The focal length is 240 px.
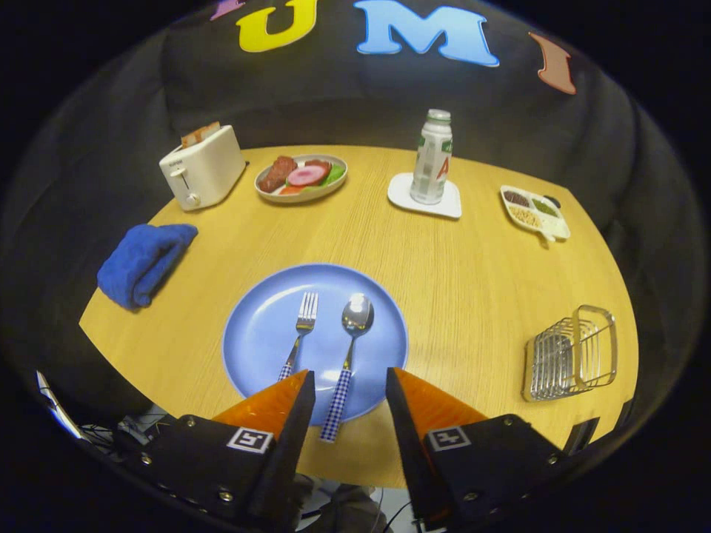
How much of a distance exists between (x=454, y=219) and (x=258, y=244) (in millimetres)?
341

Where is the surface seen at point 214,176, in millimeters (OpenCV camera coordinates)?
(-306, -230, 432)

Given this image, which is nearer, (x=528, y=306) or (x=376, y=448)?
(x=376, y=448)

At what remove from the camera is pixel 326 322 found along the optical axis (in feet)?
0.877

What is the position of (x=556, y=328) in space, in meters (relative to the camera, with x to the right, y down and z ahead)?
(0.229, 0.077, 0.196)

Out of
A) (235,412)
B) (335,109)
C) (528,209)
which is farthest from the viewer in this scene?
(335,109)

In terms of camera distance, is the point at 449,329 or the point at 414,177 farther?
the point at 414,177

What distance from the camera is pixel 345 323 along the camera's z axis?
10.40 inches

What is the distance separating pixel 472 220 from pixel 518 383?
0.319 meters

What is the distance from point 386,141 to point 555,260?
1.796ft

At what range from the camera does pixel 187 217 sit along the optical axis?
18.01 inches

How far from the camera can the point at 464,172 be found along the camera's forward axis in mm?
530

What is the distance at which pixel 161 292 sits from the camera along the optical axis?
318 mm

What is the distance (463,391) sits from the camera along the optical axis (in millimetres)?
204

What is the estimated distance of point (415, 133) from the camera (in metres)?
0.552

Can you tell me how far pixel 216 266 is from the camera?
0.349 metres

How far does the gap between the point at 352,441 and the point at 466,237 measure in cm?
36.7
